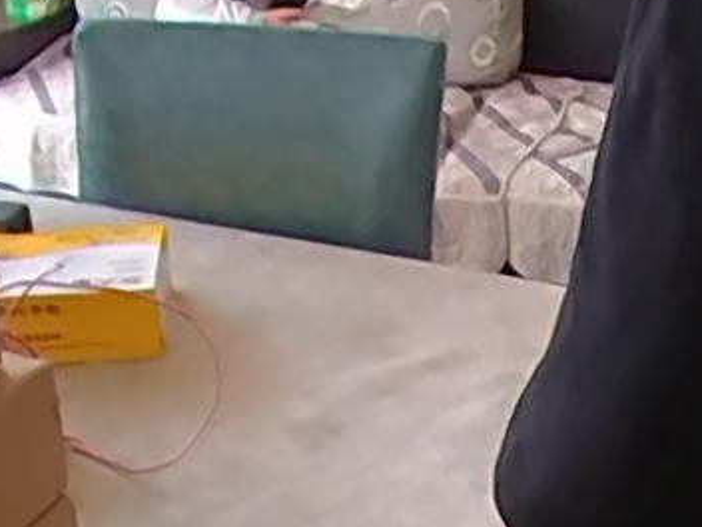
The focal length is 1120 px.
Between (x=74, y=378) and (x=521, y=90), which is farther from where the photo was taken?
(x=521, y=90)

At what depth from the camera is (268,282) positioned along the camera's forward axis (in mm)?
995

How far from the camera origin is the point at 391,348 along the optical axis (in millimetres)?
909

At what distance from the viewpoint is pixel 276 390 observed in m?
0.845

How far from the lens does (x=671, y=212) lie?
0.913 feet

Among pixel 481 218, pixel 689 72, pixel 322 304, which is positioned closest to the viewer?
pixel 689 72

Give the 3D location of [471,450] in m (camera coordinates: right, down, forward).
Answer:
(0.082, 0.127, 0.758)

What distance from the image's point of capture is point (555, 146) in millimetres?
2359

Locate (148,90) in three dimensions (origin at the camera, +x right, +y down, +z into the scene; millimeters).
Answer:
(-210, -179, 1162)

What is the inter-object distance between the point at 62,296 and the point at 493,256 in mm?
1453

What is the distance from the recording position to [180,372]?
0.870 meters

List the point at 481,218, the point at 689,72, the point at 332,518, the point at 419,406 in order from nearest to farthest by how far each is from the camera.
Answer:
the point at 689,72, the point at 332,518, the point at 419,406, the point at 481,218

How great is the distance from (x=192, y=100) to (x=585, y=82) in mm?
1705

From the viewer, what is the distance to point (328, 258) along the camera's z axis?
1045 millimetres

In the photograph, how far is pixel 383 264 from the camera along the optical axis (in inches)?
40.63

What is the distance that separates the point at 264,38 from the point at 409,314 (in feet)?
1.124

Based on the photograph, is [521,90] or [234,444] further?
[521,90]

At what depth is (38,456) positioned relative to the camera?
0.580 meters

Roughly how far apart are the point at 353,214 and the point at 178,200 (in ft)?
0.650

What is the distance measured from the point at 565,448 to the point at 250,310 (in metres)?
0.641

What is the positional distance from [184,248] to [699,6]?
0.786 metres

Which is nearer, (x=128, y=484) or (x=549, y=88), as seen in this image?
(x=128, y=484)

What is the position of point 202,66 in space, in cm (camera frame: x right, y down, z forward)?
(-15.1, -20.0, 113.9)
